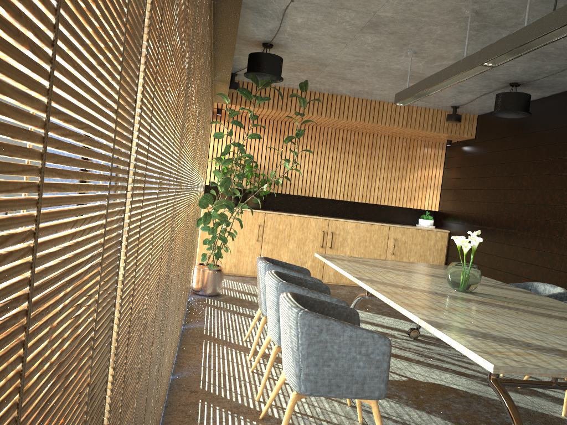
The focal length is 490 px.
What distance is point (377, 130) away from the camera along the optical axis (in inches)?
380

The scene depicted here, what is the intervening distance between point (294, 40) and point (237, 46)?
35.5 inches

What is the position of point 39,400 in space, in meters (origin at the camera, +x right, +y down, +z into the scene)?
(-0.29, 0.23, 0.59)

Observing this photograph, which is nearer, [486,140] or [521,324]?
[521,324]

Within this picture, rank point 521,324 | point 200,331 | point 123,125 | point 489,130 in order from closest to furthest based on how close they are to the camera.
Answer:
point 123,125, point 521,324, point 200,331, point 489,130

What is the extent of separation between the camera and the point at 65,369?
0.69 m

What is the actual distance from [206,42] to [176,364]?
2728 millimetres

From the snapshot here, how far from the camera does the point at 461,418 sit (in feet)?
12.7

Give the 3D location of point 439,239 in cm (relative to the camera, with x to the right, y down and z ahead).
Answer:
(310, 53, 974)

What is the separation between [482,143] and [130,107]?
8.93 m

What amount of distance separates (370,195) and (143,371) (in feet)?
28.7

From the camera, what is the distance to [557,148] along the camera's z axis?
6.93 metres

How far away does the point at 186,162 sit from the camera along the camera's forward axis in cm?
301

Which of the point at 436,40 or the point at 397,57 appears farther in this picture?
the point at 397,57

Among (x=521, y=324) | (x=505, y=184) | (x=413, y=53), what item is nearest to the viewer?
(x=521, y=324)

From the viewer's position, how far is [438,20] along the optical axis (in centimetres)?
489

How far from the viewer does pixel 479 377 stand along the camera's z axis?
4.91 metres

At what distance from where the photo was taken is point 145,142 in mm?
1210

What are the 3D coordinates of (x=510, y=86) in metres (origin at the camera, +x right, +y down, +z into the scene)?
(3.23, -1.79, 6.98)

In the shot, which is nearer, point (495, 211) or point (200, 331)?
point (200, 331)

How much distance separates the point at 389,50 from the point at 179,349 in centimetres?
422

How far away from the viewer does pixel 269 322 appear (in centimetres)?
395

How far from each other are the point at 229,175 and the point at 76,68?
9.16m
